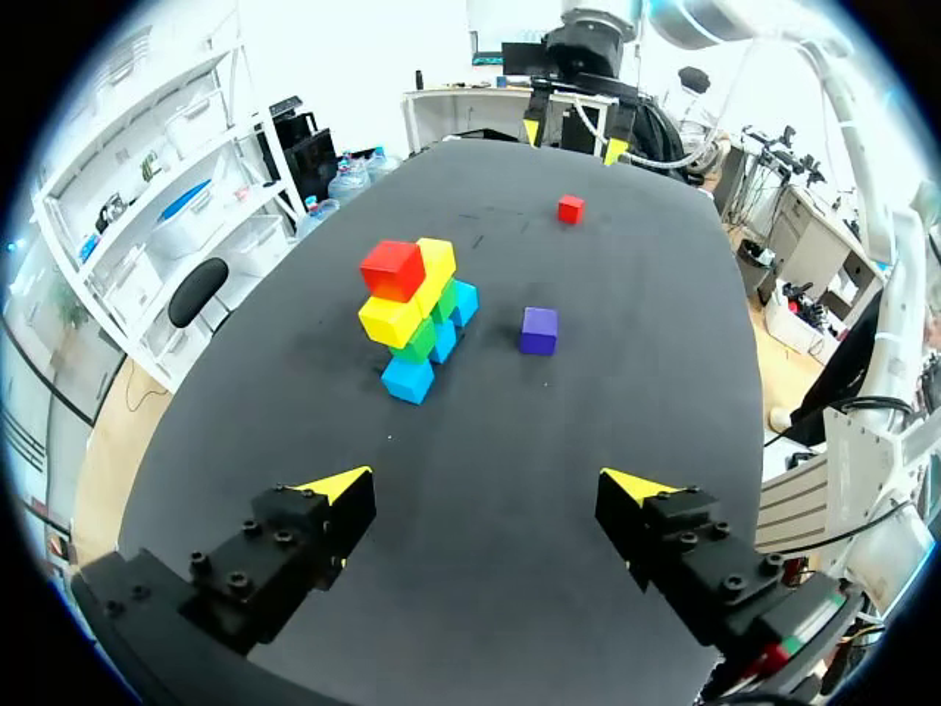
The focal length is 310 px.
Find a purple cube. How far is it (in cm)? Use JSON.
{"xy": [540, 322], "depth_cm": 26.3}
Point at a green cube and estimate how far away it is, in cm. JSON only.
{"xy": [416, 352], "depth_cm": 23.0}
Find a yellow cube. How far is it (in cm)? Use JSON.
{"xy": [390, 322], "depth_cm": 19.6}
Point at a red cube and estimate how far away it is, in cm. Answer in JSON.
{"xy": [393, 268], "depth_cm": 18.1}
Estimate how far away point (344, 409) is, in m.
0.26
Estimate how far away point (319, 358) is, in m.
0.29
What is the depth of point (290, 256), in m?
0.41
